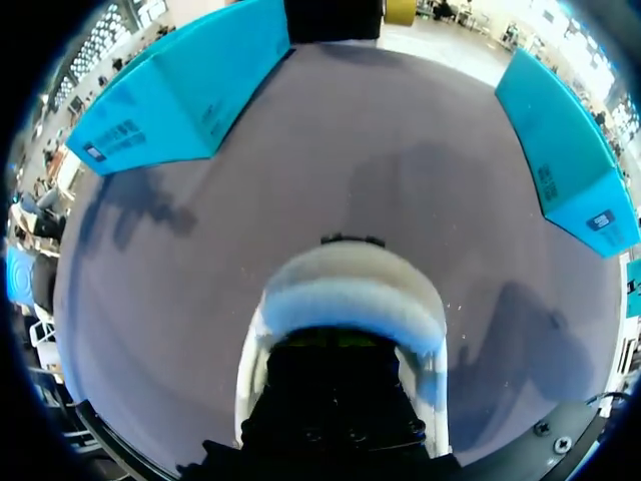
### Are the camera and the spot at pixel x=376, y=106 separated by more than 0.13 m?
yes

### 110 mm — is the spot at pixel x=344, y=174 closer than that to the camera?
no

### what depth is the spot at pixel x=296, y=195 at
Somewhere near 17.3 cm.

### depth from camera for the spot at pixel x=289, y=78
It's 22.9 cm away.

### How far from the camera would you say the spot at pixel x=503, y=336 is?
It's about 13.7 cm away.

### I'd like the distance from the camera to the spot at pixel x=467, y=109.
Depth: 21.5 cm.

